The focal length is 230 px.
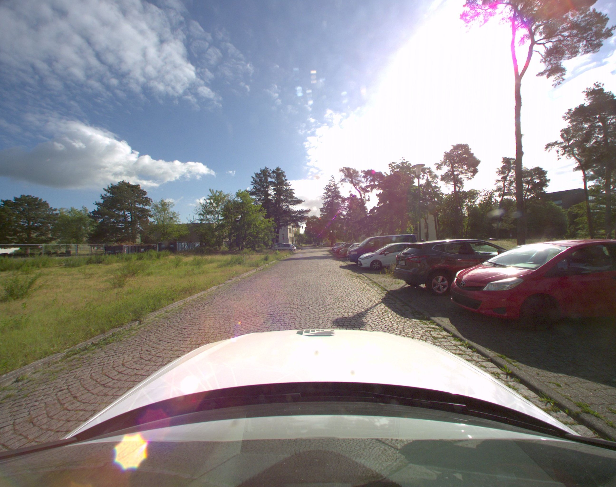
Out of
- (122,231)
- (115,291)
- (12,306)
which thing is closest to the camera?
(12,306)

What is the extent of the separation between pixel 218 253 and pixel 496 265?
106 feet

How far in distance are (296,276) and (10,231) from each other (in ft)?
301

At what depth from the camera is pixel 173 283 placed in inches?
351

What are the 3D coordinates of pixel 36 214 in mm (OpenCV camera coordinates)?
(-76828, -7486, 64259)

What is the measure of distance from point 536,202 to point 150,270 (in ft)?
233

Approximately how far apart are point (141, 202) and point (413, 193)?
6965cm

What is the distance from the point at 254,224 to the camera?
121 ft

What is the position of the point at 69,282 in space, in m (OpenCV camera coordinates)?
(-10.52, 1.73, 9.99)

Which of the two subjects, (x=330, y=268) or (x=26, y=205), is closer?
(x=330, y=268)

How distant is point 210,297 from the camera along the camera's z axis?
7.05 meters

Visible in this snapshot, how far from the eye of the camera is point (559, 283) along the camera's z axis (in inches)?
155

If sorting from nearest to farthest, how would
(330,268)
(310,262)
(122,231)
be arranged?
(330,268) < (310,262) < (122,231)

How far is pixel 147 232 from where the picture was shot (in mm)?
57301

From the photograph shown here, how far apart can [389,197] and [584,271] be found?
36.0 metres

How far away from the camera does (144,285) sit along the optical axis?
9.10 m

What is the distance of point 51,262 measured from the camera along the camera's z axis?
15985 mm

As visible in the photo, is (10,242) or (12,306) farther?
(10,242)

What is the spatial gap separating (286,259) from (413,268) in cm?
1699

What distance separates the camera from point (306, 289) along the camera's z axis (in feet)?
24.2

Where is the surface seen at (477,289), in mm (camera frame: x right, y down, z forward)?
(3217, 898, 4484)

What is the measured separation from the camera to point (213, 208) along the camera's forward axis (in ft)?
126
